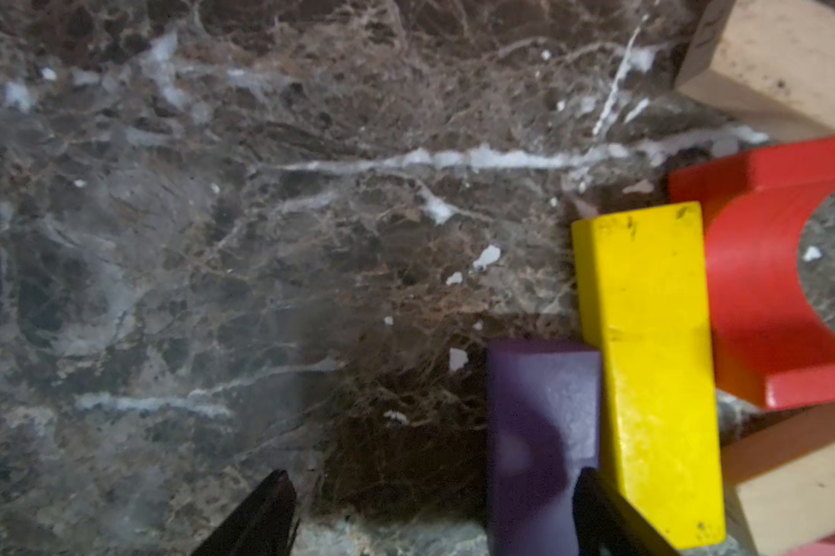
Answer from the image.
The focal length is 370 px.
Operator: To retreat from the red arch, should a gripper at the image's centre head right or left in the picture?
Robot: left
Operator: If I push the red arch from its left side, will it move toward the centre or away from the centre of the photo?
Robot: away from the centre
